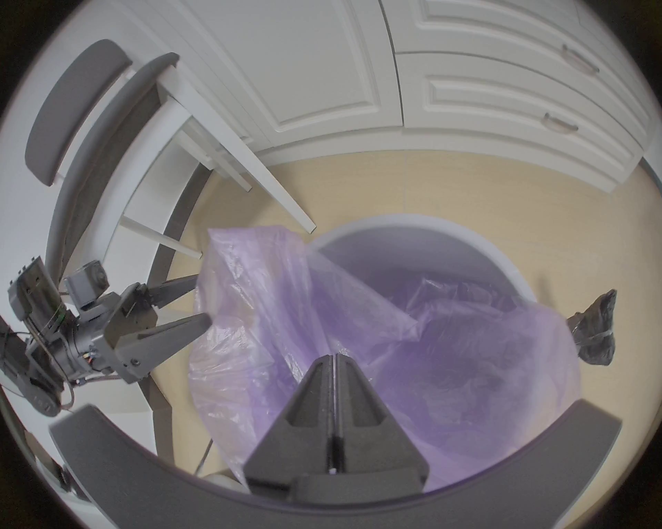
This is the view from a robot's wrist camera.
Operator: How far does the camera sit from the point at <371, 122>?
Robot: 37.0 centimeters
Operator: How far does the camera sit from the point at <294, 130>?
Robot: 43.2 centimeters
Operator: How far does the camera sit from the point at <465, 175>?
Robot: 35.2 centimeters
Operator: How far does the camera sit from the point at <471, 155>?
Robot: 35.7 centimeters
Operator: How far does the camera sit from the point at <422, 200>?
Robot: 37.4 centimeters
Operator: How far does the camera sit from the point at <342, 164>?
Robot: 49.5 centimeters
